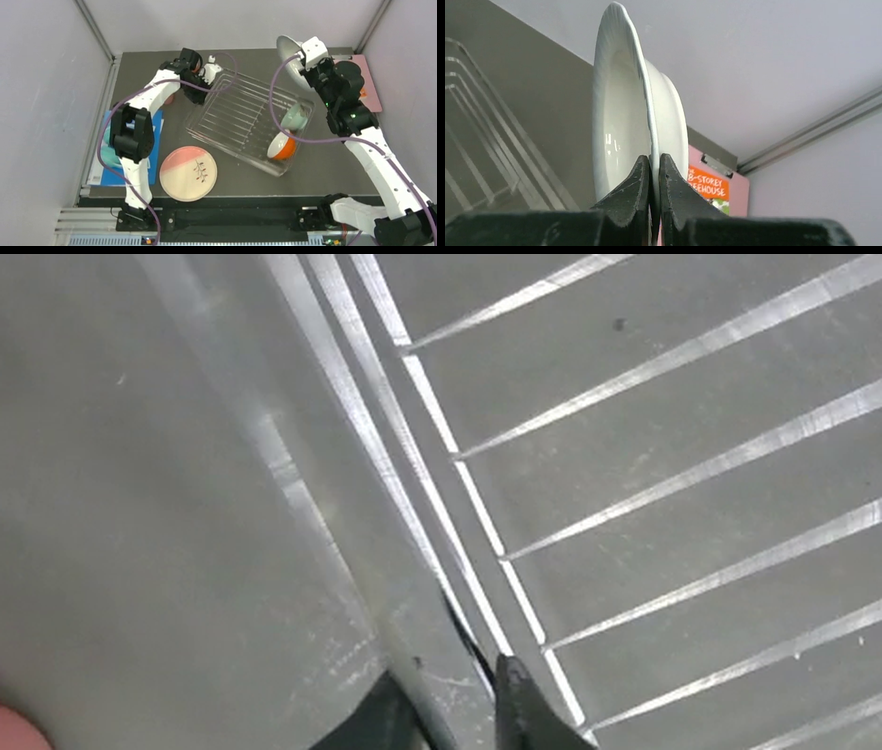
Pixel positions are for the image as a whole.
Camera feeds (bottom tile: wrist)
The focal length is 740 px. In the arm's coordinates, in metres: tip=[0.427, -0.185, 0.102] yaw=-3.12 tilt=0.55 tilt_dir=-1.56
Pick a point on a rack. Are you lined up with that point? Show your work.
Rack: at (361, 406)
Where the gripper would land: (462, 562)
Error right in the picture ≈ -0.029 m
Error up in the picture ≈ 0.047 m
Picture right, in the arm's axes = (cos(yaw), sin(yaw)) = (cos(-3.12), sin(-3.12)) = (-1.000, -0.022)
Picture up, in the arm's axes = (-sin(yaw), cos(yaw)) = (0.022, -1.000)
Move = error right × picture right + error up × picture up = -0.029 × (-1.000, -0.022) + 0.047 × (0.022, -1.000) = (0.030, -0.046) m
New position = tip + move = (0.427, -0.185) + (0.030, -0.046) = (0.457, -0.231) m
Length of the move = √(0.030² + (-0.046)²) = 0.055 m
Lined up (within 0.02 m)? 0.055 ≥ 0.02, so no
